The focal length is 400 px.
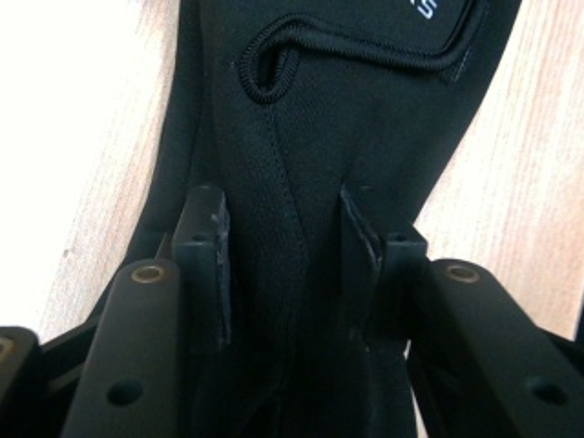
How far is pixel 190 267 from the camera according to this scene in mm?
76

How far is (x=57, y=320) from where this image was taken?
0.348 ft

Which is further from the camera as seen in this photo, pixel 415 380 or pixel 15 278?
pixel 15 278

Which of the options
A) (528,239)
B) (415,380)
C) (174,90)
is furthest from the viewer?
(528,239)

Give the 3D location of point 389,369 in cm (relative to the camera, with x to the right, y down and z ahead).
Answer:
(2.5, 3.9, 10.5)

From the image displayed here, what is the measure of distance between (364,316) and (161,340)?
4.5 cm

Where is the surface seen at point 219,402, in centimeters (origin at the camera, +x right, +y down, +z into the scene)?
(-1.9, 4.7, 10.1)

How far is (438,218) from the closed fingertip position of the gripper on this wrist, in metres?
0.048

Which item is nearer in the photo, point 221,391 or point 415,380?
point 415,380

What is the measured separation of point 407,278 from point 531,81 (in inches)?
3.64

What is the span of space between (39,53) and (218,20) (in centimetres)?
5.9

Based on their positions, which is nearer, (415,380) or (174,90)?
(415,380)

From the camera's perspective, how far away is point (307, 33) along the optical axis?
0.279 feet

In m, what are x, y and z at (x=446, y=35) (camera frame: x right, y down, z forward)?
(0.035, -0.042, 0.094)

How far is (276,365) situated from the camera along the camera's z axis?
99mm

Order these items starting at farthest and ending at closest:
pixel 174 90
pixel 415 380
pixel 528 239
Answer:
pixel 528 239, pixel 174 90, pixel 415 380

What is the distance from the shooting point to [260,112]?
8.7 centimetres

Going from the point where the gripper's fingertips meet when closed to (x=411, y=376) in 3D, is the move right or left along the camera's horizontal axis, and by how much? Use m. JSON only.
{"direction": "right", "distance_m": 0.024}

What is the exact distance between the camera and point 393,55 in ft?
0.298

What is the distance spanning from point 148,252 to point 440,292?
6.7cm

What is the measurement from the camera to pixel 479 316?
65mm

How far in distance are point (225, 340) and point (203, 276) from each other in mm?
18

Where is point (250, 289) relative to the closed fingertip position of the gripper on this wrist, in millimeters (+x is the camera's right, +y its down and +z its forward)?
(-10, 15, -16)

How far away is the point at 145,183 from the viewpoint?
0.108 metres

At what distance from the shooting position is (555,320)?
0.442ft

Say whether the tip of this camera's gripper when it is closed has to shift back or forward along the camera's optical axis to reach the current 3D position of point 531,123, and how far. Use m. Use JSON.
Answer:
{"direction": "forward", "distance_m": 0.021}
